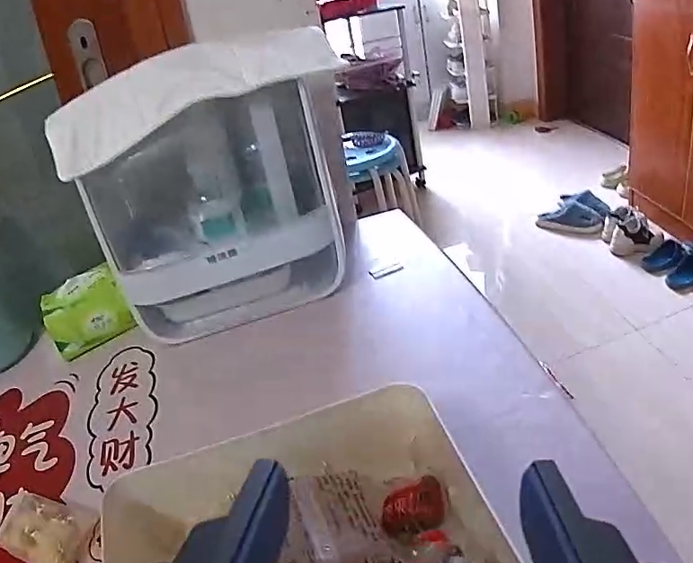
- In terms of distance to the camera, which is greater: point [328, 167] or point [507, 108]?
- point [507, 108]
- Is the separation between point [653, 110] and the camera under 90cm?
- no
- Distance from point [328, 167] to point [293, 461], in cm?
- about 29.8cm
